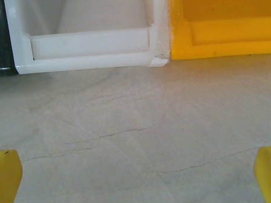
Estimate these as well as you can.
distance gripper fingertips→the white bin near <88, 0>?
The fingertips are 24.4 centimetres from the white bin near <88, 0>.
